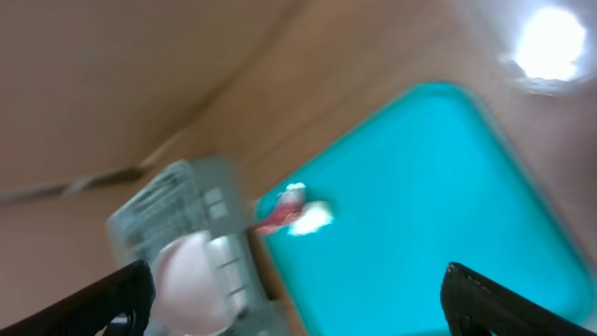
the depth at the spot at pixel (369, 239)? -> 45.2 cm.
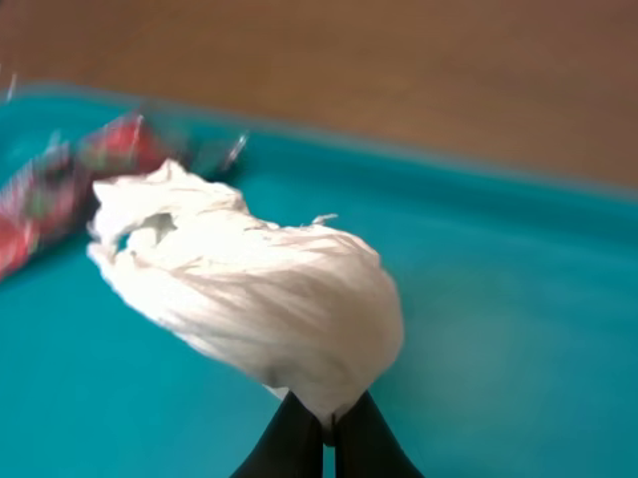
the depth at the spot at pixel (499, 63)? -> 19.8 cm.
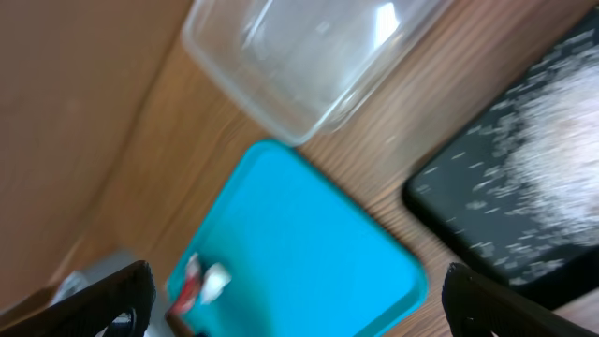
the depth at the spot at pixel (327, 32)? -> 36.2 cm.
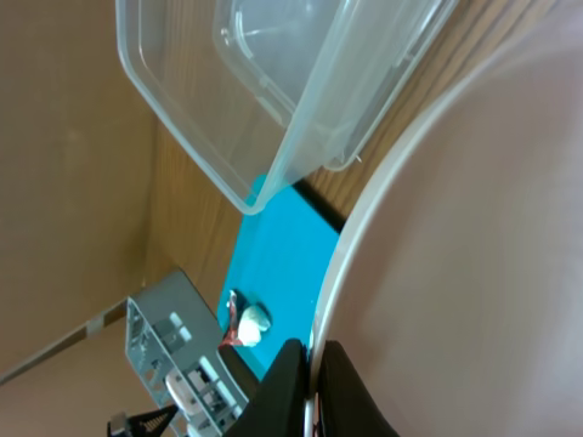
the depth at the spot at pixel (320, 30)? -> 29.6 cm.
